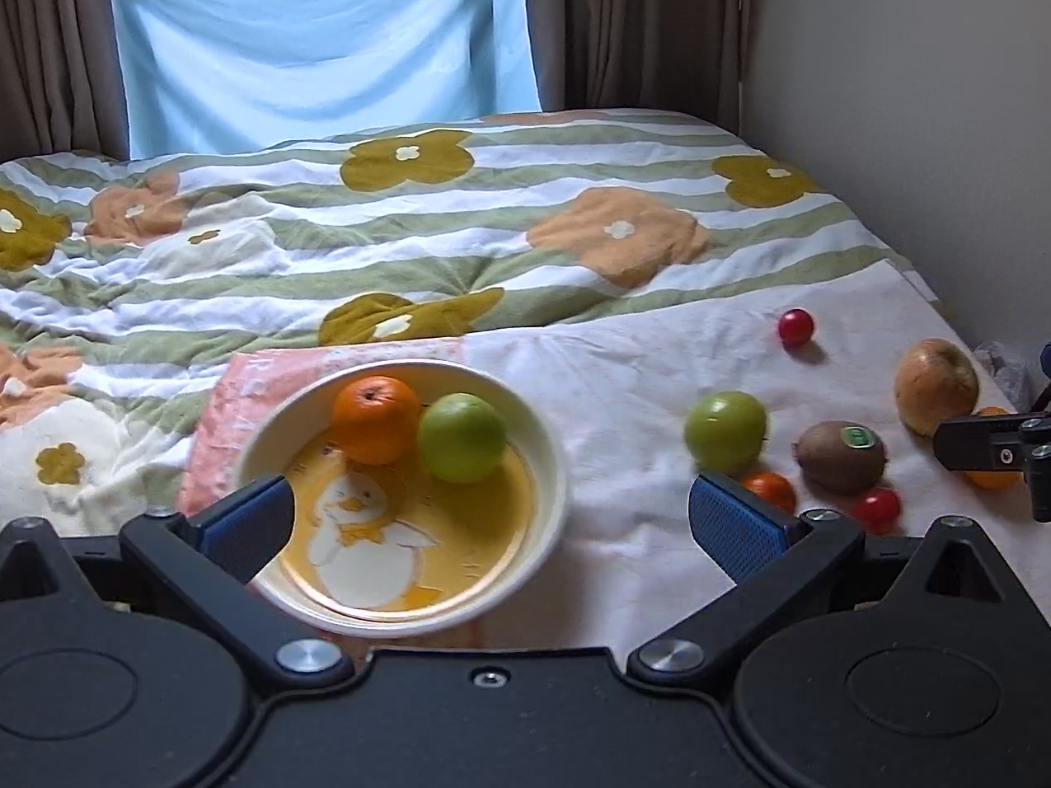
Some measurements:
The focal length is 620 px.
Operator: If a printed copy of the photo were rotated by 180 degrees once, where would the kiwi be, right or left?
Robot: left
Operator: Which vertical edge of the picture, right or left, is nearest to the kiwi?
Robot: right
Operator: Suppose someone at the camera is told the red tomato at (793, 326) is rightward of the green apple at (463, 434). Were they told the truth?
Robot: yes
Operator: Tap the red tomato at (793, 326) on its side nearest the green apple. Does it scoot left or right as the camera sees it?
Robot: right
